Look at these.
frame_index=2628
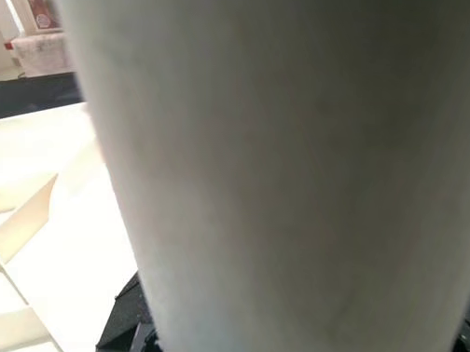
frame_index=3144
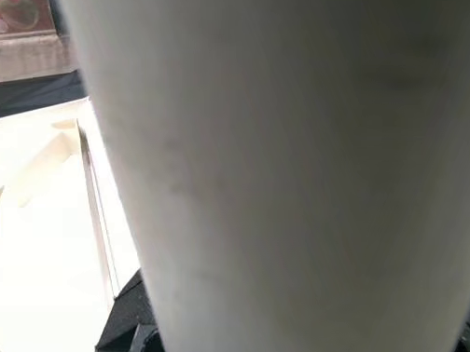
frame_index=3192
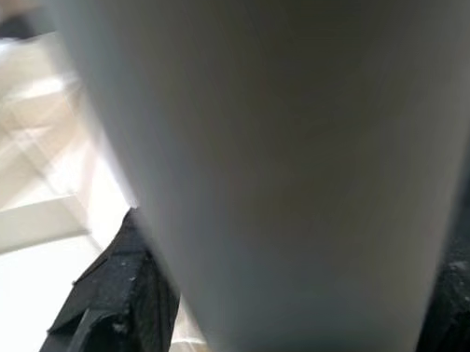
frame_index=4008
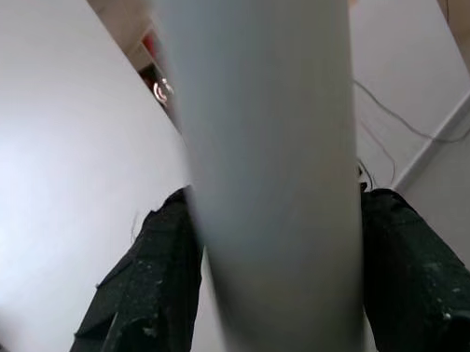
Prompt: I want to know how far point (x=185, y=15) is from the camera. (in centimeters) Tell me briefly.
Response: About 6.0 centimetres from the camera.

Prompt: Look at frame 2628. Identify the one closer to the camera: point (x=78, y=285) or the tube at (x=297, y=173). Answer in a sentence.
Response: Pretty sure it's the tube at (x=297, y=173).

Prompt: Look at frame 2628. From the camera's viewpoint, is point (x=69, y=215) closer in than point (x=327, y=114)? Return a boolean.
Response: false

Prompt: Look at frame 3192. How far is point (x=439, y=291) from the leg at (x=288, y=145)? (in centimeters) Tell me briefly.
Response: Just about 3.9 centimetres.

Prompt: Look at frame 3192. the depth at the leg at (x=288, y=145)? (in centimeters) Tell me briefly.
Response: 4.7 centimetres or so.

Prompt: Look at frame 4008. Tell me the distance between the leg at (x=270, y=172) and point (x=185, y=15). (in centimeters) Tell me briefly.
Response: About 2.9 centimetres apart.

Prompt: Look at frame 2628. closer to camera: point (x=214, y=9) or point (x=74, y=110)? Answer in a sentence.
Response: Pretty sure it's point (x=214, y=9).

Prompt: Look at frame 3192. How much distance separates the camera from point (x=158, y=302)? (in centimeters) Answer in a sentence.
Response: I'd say 7.2 centimetres.

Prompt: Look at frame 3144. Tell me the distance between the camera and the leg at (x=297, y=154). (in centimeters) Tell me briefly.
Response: Close to 4.7 centimetres.

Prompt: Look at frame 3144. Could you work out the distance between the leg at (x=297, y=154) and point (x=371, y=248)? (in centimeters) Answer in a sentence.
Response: I'd say 1.8 centimetres.

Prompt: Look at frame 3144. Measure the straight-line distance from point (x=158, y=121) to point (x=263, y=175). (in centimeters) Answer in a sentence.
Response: That's roughly 1.5 centimetres.

